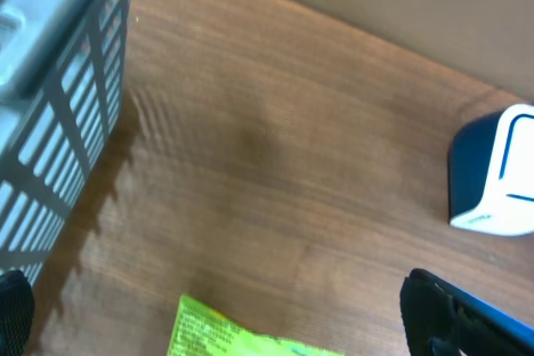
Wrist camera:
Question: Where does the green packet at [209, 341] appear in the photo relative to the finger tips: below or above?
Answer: below

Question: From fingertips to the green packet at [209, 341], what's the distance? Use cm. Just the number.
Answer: 24.6

